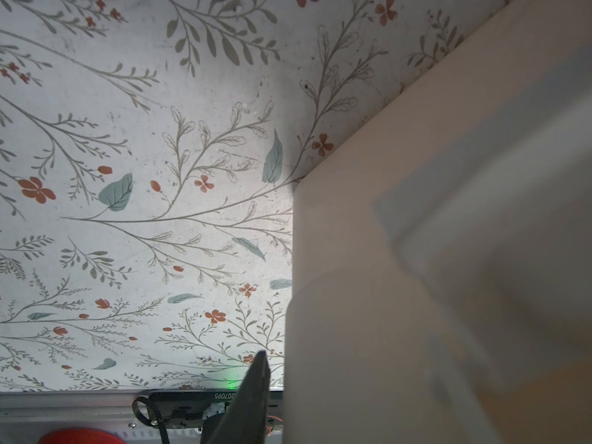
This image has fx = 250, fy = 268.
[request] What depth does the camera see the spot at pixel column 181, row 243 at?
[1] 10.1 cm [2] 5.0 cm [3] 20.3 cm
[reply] 3
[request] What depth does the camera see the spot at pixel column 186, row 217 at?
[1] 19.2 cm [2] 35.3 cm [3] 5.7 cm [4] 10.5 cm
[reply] 1
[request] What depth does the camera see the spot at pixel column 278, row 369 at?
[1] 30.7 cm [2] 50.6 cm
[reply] 1
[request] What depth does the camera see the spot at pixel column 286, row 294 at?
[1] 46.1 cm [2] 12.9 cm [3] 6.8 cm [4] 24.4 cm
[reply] 4
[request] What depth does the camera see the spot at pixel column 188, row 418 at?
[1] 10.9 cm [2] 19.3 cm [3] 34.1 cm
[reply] 3
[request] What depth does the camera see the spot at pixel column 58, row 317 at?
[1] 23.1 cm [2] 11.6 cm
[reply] 1
